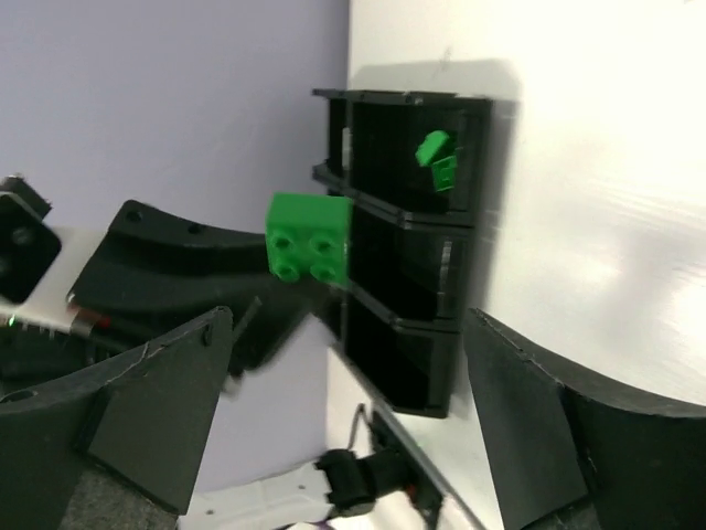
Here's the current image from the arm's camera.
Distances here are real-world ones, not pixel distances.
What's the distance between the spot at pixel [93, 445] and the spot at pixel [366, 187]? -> Straight line: 48.3 centimeters.
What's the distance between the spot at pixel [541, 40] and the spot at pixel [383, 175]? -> Straight line: 24.3 centimeters.
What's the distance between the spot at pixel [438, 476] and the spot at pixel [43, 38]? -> Straight line: 77.6 centimeters.
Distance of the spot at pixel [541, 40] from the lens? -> That's 36.1 centimeters.
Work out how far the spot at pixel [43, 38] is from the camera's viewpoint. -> The depth is 54.1 centimeters.
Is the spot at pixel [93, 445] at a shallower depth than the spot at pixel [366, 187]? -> Yes
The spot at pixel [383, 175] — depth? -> I'd say 55.6 centimeters.
